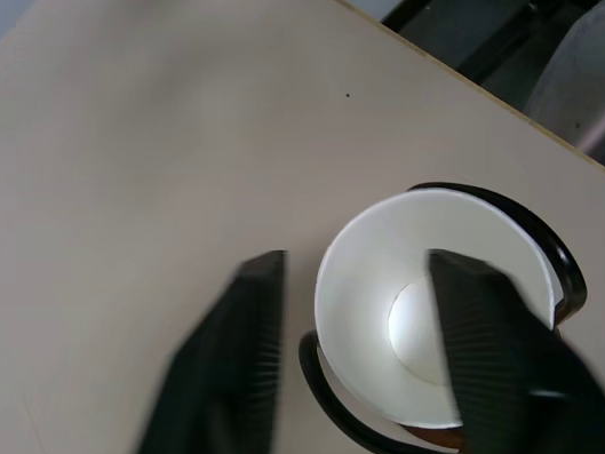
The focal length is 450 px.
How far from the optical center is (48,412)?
1.089 ft

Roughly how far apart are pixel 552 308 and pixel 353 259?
71 millimetres

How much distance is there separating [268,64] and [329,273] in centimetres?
23.7

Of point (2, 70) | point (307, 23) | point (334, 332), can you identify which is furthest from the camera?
point (2, 70)

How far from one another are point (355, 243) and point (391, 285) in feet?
0.105

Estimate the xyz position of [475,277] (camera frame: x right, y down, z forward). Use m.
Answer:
(0.031, 0.009, 0.080)

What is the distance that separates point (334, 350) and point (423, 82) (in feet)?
0.691

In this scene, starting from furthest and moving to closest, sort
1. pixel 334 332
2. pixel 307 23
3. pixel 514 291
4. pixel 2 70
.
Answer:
1. pixel 2 70
2. pixel 307 23
3. pixel 334 332
4. pixel 514 291

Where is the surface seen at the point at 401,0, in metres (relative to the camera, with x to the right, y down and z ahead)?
(0.221, -0.504, 0.996)

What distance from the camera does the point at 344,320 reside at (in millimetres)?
180

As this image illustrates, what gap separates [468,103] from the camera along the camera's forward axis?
291mm

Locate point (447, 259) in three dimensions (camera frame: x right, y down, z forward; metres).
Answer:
(0.031, 0.007, 0.096)

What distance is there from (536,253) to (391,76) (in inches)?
8.21

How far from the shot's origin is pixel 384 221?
0.171 metres

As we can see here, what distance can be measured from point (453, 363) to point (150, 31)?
421 millimetres

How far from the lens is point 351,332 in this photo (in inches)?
7.13

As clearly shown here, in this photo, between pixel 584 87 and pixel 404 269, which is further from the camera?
pixel 584 87

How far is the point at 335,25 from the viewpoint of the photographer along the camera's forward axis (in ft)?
1.128

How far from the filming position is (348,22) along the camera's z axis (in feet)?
1.118

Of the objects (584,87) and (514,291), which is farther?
(584,87)

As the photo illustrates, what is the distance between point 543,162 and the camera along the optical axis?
265mm

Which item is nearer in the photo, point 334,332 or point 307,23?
point 334,332

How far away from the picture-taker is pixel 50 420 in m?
0.329
